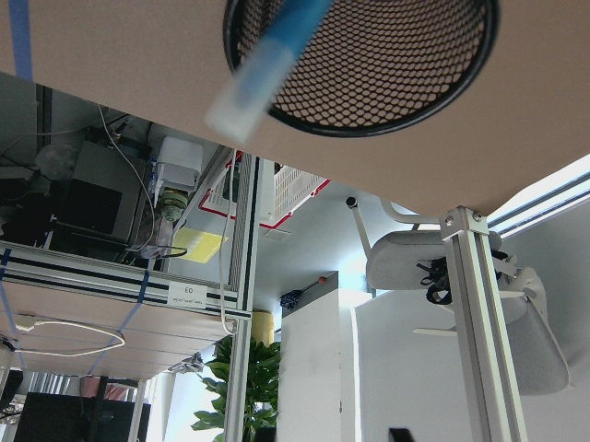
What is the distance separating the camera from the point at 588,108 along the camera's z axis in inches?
12.15

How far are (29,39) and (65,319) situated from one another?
0.877m

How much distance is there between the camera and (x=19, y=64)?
11.27 inches

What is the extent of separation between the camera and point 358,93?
0.645ft

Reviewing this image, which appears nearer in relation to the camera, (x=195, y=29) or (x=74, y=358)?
(x=195, y=29)

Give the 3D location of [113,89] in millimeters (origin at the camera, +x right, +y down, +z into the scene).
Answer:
(-130, -93, 304)

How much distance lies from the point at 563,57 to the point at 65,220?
4.260 ft

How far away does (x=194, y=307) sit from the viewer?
920 mm

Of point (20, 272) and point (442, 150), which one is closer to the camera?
point (442, 150)

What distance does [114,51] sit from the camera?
275 millimetres

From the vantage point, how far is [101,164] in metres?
1.394

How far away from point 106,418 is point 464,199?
6.533 feet

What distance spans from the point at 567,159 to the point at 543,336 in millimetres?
1287

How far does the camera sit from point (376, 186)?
1.336 ft

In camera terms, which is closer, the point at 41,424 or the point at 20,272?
the point at 20,272

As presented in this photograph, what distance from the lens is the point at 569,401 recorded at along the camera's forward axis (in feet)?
5.020

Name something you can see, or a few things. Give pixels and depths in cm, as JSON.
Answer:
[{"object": "blue pen", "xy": [273, 48], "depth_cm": 17.8}]

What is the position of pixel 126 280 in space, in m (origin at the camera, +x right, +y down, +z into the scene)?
(-0.345, 0.125, 0.871)
